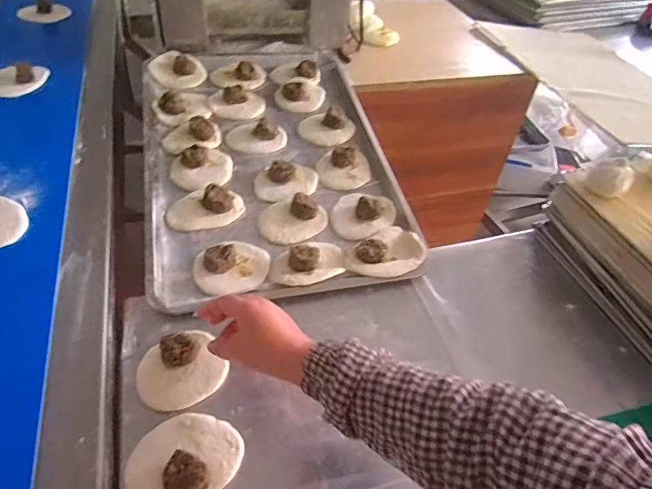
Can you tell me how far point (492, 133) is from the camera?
1.17 m

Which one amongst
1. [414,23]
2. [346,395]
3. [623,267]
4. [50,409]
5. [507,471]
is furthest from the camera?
[414,23]

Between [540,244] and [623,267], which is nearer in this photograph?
[623,267]

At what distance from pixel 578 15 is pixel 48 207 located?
1.56m

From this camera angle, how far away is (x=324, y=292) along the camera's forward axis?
2.036ft

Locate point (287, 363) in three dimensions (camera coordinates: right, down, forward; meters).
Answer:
(-0.036, 0.112, 0.436)

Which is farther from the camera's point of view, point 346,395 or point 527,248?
point 527,248

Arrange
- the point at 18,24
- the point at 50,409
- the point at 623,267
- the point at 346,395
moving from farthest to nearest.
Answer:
the point at 18,24, the point at 623,267, the point at 50,409, the point at 346,395

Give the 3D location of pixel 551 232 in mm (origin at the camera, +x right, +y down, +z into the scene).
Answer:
(361, -20, 739)

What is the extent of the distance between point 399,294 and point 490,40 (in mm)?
892

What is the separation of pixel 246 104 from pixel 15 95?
1.363 feet

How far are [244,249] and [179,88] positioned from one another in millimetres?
424

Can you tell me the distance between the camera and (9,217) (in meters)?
0.60

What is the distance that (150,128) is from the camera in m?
0.81

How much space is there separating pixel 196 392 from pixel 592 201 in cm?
58.2

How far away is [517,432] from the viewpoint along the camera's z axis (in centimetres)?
30.2

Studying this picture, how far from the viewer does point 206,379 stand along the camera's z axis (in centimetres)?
53.4

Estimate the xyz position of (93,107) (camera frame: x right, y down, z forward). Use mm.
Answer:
(-416, -246, 828)

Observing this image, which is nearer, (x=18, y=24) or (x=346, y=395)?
(x=346, y=395)

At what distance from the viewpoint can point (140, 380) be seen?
52.3cm

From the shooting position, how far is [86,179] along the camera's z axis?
2.264 ft

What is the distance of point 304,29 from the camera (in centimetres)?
102.3

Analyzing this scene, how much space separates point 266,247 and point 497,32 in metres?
0.94
